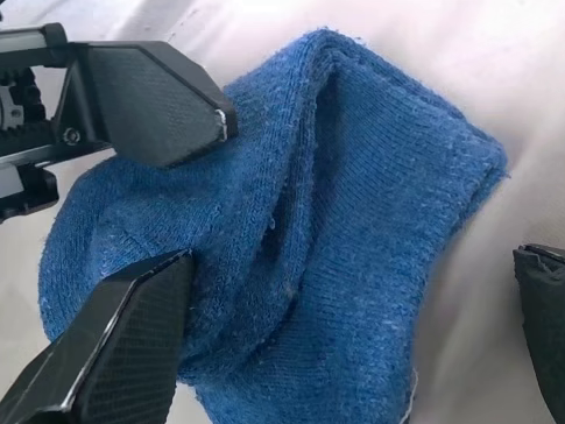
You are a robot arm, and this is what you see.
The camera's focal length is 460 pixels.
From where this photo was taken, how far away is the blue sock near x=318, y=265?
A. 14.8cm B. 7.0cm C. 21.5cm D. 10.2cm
D
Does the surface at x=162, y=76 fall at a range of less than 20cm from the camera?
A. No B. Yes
B
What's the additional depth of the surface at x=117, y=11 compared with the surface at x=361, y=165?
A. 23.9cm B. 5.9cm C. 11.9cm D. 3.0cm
C
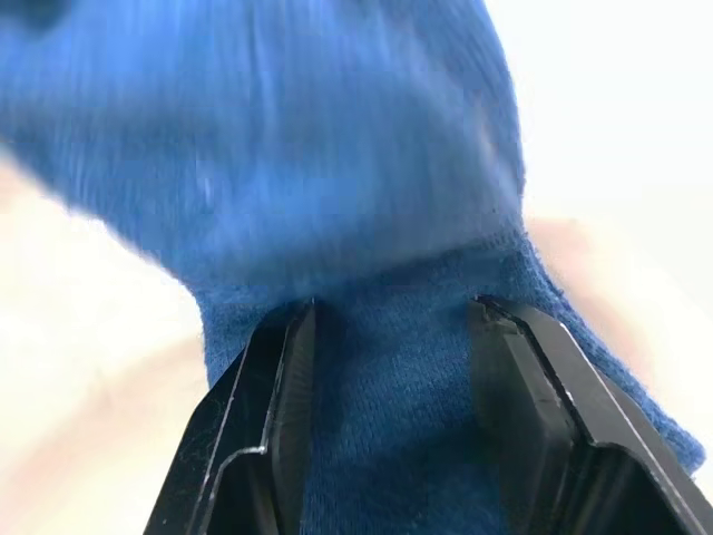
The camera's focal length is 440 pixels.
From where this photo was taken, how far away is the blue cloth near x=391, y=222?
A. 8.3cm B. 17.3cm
A
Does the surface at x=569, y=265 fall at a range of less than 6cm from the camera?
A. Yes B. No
B
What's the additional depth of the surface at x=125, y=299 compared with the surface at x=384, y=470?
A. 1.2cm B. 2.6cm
B
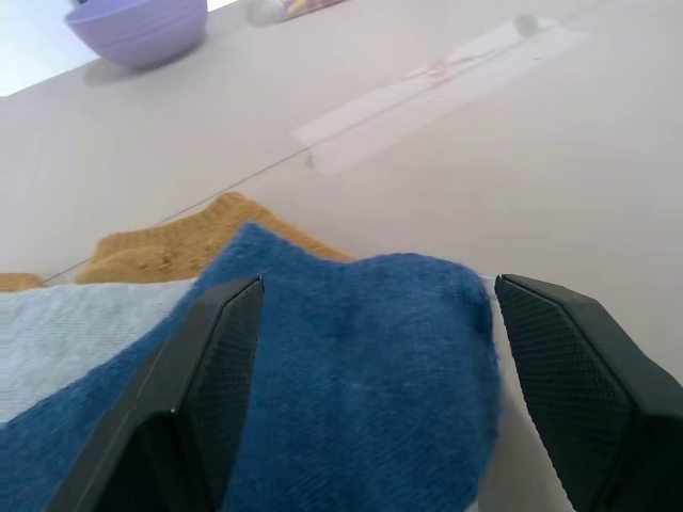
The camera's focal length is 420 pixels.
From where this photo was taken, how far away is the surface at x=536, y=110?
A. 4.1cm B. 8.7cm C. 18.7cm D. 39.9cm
C
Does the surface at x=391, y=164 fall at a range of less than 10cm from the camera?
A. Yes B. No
B
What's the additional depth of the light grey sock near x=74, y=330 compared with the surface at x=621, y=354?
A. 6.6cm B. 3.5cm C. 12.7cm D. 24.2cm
A
